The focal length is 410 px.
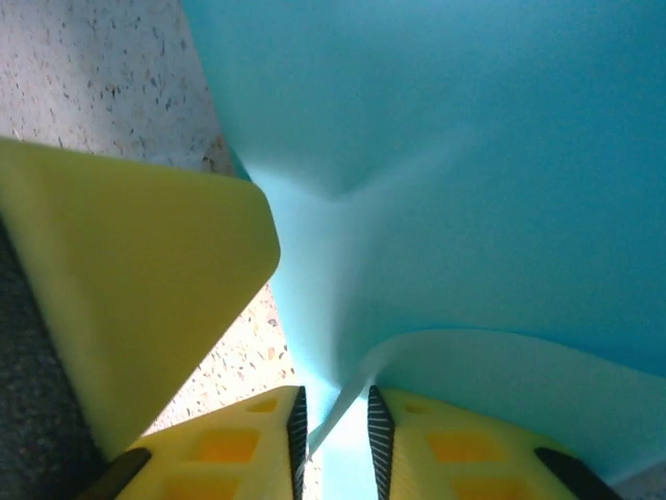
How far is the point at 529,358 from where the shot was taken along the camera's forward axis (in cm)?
6.5

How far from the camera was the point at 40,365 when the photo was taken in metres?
0.040

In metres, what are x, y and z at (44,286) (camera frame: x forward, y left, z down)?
(0.039, 0.028, 0.003)

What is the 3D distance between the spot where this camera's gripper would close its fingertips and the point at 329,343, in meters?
0.014

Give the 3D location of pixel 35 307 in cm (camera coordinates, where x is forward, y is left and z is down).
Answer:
(3.9, 2.9, 0.5)

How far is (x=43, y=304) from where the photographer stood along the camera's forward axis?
4.0 centimetres

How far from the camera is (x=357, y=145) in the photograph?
74 mm

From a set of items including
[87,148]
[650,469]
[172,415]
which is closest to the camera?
[650,469]

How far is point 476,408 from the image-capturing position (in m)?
0.074

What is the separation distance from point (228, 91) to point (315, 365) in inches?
2.71

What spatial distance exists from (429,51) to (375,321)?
5.1cm

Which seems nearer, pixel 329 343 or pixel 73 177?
pixel 73 177

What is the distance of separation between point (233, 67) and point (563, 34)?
6.5 cm

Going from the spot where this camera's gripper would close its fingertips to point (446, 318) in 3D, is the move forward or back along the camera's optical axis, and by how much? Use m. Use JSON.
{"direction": "back", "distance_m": 0.020}

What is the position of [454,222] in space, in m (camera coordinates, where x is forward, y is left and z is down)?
(0.066, -0.019, -0.005)

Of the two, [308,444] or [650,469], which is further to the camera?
[308,444]

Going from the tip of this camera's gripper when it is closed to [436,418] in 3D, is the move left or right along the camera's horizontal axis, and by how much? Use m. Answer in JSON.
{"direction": "right", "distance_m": 0.017}

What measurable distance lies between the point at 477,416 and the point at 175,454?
5.1 centimetres

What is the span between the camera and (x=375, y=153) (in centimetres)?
7.2

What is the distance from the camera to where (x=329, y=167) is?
0.262 ft

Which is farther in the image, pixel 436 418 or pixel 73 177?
pixel 436 418

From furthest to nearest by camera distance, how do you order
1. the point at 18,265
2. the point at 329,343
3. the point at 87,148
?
1. the point at 87,148
2. the point at 329,343
3. the point at 18,265

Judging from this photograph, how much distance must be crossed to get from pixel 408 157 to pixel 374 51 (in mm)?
18

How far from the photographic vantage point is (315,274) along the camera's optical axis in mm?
92

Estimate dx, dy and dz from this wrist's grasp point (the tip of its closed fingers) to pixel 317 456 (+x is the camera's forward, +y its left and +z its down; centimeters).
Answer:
(2.4, 0.6, 2.4)

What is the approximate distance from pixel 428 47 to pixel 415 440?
0.199 ft

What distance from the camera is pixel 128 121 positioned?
0.127 m
